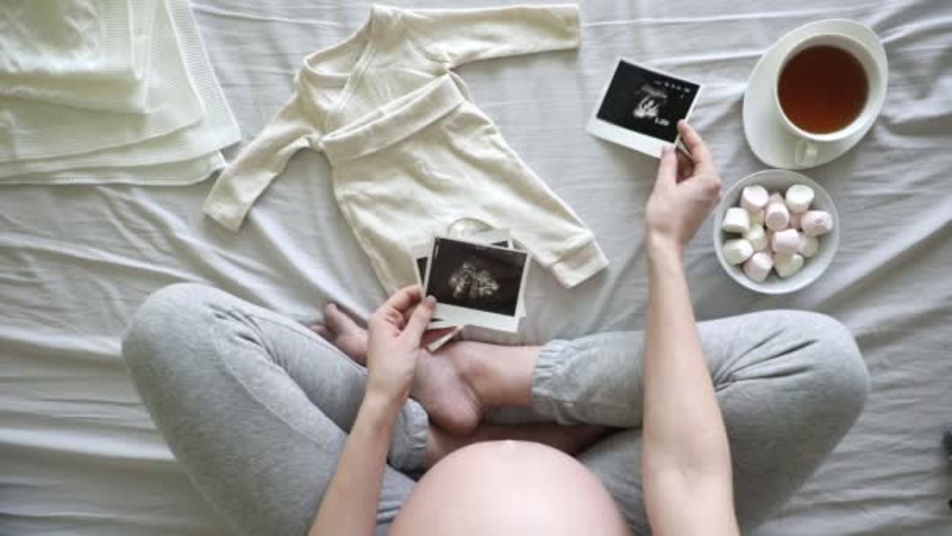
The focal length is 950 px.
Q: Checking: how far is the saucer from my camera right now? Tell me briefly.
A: Roughly 33.6in.
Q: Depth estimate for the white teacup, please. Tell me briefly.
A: Roughly 32.6in.
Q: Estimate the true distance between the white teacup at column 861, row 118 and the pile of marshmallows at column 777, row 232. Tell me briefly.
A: Best guess: 4.9in.
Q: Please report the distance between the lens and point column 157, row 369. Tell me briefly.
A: Roughly 30.1in from the viewpoint.
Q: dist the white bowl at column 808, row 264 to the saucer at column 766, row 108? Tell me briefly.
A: approx 5.7in
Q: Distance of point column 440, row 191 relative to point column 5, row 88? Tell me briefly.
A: About 16.3in, straight-line.
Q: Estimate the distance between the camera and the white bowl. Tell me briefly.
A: The camera is 33.0in from the white bowl.
